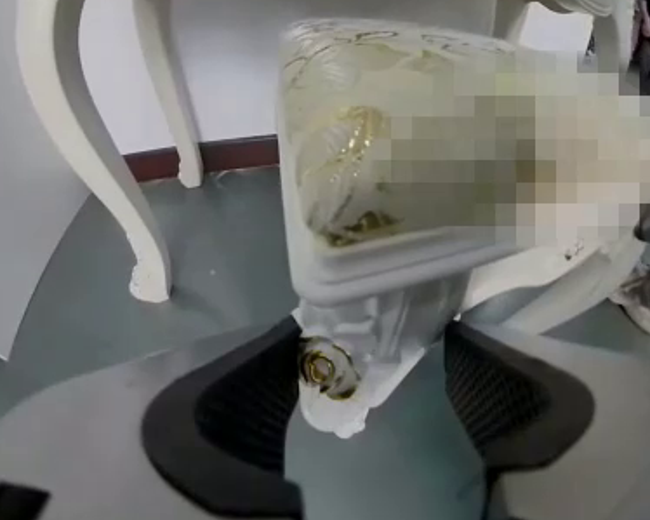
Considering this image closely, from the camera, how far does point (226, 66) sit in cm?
53.1

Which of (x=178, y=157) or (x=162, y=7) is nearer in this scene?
(x=162, y=7)

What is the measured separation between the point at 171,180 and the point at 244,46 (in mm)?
450

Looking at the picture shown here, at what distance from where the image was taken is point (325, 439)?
1.227 feet

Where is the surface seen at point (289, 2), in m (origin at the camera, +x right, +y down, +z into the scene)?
(-0.105, -0.565, 0.418)

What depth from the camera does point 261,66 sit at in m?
0.543

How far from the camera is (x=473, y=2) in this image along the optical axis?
410mm

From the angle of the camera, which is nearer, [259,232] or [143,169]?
[259,232]

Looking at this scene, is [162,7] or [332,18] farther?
[332,18]

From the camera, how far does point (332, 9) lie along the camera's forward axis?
0.438 metres

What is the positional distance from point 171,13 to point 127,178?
1.372 ft

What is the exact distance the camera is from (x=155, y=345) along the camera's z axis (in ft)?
1.484

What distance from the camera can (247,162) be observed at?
0.761m

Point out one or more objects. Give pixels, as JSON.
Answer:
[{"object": "single gilt rosette", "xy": [327, 366]}]

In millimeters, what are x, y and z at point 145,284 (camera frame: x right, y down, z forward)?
(-339, 58, 472)

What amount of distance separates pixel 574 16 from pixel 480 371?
3.792 ft

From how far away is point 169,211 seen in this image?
664 millimetres

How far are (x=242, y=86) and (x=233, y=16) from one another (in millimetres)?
177
